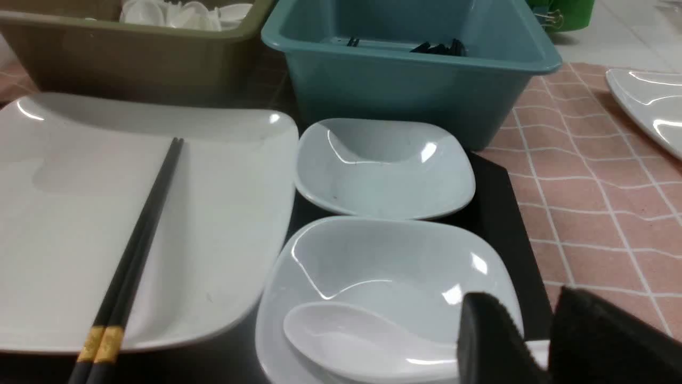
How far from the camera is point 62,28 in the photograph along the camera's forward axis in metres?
0.367

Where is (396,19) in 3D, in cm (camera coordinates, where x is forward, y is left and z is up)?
(59.6, -5.5, 22.3)

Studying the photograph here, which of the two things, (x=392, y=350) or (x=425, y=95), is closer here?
(x=392, y=350)

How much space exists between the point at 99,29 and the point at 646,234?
423mm

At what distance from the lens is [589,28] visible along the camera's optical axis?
658mm

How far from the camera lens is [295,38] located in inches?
17.41

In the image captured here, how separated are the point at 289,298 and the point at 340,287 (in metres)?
0.034

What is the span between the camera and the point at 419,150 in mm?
373

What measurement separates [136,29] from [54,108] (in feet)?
0.333

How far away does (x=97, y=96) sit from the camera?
429 mm

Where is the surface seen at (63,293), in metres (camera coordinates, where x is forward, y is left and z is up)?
(0.275, 0.163, -0.053)

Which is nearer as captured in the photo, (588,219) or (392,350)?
(392,350)

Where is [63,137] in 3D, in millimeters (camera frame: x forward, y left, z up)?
(387, 229, 50)

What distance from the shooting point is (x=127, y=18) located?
1.720 feet

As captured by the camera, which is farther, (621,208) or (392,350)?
(621,208)

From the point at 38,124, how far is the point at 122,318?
223mm

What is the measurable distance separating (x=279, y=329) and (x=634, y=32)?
65.3 centimetres

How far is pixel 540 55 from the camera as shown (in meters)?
0.368

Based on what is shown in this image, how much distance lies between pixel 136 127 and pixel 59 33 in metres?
0.088

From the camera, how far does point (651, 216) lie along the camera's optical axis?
0.354 m

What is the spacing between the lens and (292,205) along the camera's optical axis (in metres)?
0.329
